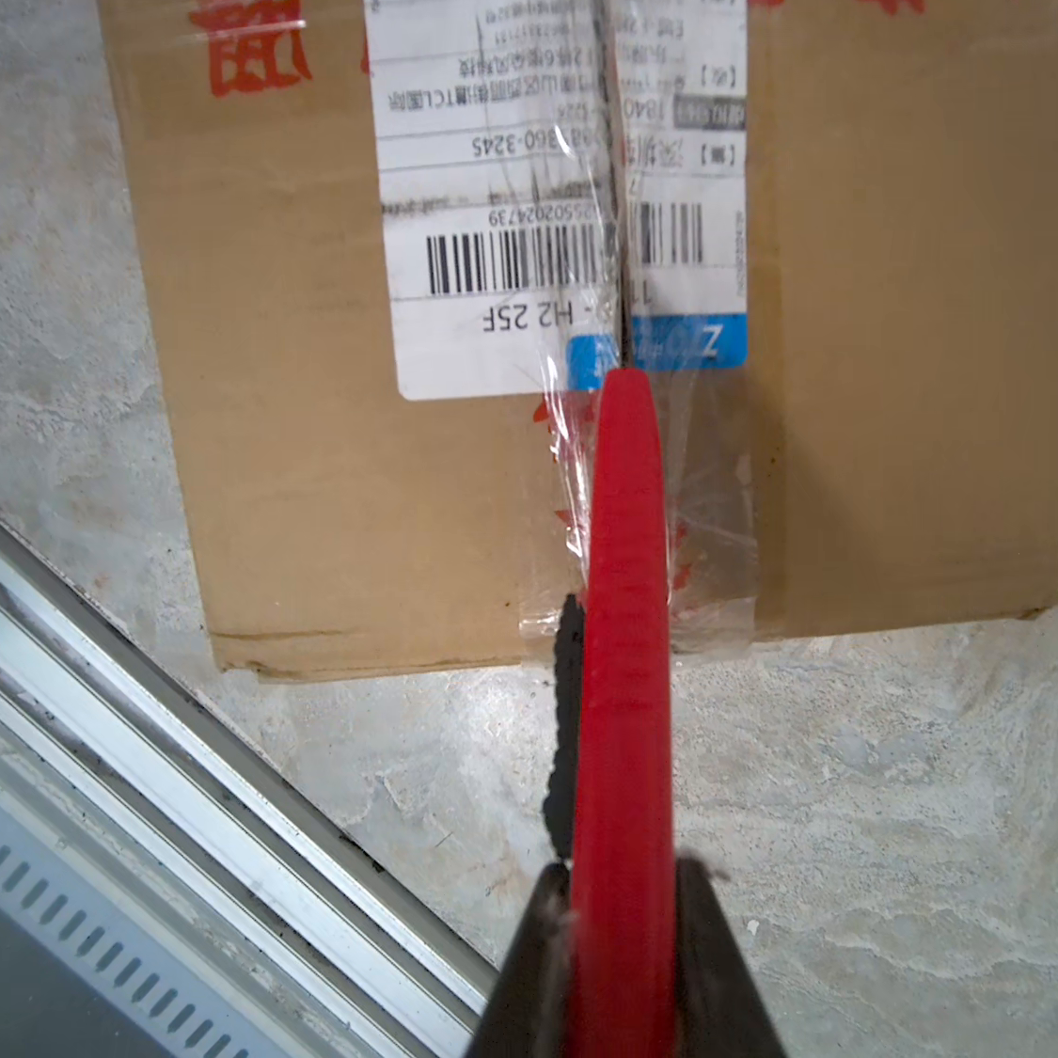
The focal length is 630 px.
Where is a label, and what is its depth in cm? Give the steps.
Position in the image: (551, 44)
Endpoints: (379, 164), (744, 163)
Apparent size = √((744 - 379)² + (164 - 163)²) = 365 px
Real size ≈ 7.8 cm
Depth = focal length × real size / apparent size = 630 × 7.8 / 365 = 13.5 cm
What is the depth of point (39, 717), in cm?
29.0
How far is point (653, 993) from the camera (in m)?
0.065
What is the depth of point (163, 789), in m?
0.292
